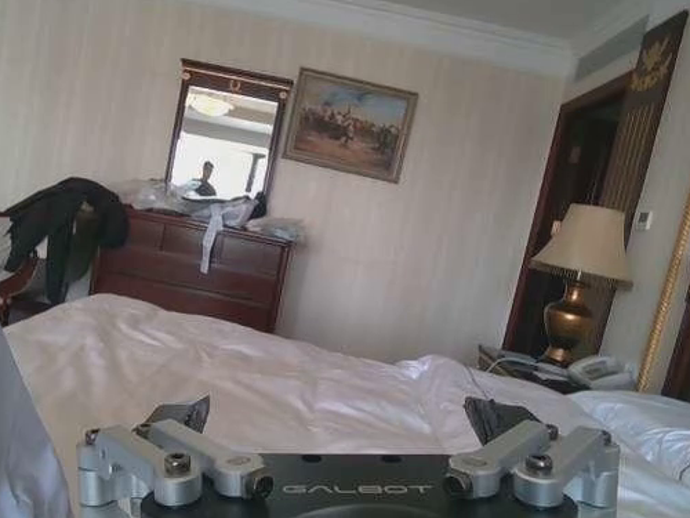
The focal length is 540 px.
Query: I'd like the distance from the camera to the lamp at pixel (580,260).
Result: Approximately 236 cm.
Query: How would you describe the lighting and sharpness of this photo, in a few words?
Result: Dim indoor light, slightly soft focus
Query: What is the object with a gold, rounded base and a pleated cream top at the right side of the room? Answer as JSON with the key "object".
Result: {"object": "table lamp"}
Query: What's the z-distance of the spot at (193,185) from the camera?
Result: Approximately 360 cm.
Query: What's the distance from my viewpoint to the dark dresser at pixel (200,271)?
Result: Approximately 325 cm.
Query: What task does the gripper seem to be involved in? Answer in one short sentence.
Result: It seems to be making or straightening a bed, though it isn't clearly holding anything yet.
